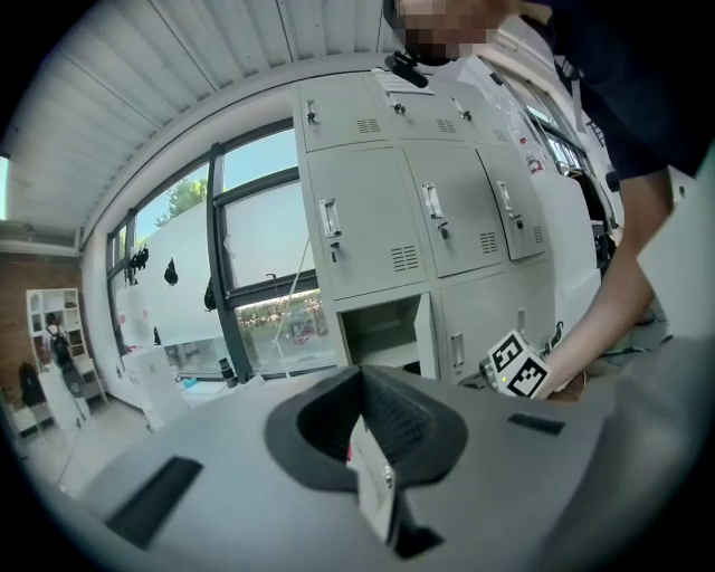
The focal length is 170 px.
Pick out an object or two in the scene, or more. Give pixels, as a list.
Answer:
- window [267,267]

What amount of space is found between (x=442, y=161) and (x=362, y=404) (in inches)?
24.92

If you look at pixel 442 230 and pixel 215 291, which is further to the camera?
pixel 215 291

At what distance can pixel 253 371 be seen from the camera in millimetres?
1155

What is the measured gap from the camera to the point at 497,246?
44.8 cm

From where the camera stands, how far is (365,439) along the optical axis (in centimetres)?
44.5

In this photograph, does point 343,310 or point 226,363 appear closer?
point 343,310

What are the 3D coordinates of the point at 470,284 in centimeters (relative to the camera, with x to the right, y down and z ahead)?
(32.7, -0.1, 44.7)

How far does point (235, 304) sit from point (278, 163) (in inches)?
46.45

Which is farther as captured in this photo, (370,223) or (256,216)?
(256,216)

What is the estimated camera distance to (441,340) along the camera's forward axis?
0.447 metres

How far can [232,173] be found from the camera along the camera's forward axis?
1127mm

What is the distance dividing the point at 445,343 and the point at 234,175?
1895 millimetres

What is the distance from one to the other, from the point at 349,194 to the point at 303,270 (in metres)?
0.812

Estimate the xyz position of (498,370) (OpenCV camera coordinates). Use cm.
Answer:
(20.7, 12.8, 19.4)

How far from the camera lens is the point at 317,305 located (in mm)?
1156

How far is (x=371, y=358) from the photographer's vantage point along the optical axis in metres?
0.577

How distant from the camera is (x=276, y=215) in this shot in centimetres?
112.4
